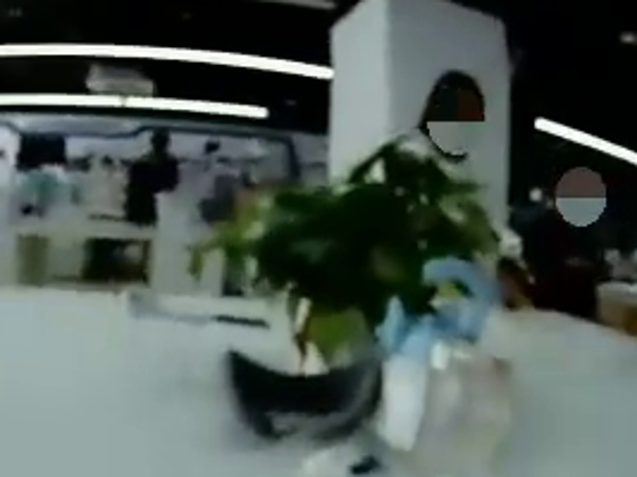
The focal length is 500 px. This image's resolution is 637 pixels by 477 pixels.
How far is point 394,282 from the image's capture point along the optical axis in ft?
1.638

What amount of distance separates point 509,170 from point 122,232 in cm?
267.8

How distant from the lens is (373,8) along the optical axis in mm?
3178

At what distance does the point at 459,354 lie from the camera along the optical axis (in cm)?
41.3

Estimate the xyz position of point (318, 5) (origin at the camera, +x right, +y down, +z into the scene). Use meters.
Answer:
(0.102, -1.771, 3.625)

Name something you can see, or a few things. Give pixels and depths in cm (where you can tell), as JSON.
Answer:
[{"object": "potted plant", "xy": [356, 246], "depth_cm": 53.8}, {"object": "clear bottle", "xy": [449, 401]}, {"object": "table", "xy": [58, 437], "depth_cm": 42.1}]

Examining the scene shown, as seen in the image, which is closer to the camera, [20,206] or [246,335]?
[246,335]

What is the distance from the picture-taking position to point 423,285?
1.638ft

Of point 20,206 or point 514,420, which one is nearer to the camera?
point 514,420

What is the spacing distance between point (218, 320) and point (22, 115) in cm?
433.2

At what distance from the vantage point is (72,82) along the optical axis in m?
4.278

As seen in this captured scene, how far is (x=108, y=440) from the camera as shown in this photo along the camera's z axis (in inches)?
17.26

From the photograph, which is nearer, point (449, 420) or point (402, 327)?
point (449, 420)

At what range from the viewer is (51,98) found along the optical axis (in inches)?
165.96

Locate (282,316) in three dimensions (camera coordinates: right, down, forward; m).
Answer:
(-0.074, 0.163, 1.059)

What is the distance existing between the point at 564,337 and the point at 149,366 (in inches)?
38.57

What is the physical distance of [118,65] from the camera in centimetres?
440.9

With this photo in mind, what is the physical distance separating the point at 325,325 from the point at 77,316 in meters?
0.545
